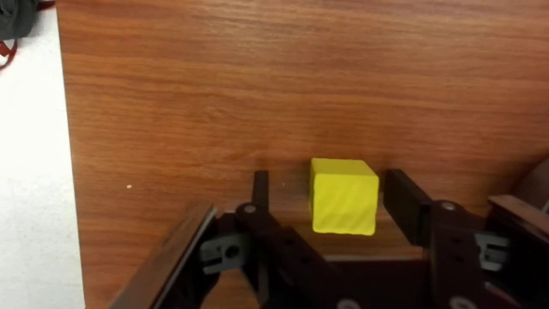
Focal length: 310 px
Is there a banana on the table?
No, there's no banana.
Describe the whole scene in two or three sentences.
A wrist or gripper camera looks down at a brown wood-grain surface. A small yellow cube sits between the two dark jaws of a gripper at the bottom of the view. A white sheet-like area runs along the left edge, with a dark object in the top left corner.
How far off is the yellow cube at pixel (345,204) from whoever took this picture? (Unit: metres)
Around 0.149 m
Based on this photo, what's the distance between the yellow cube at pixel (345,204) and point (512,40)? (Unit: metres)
Around 0.118 m
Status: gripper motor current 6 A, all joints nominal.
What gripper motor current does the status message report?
6 A
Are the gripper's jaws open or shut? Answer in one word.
Open
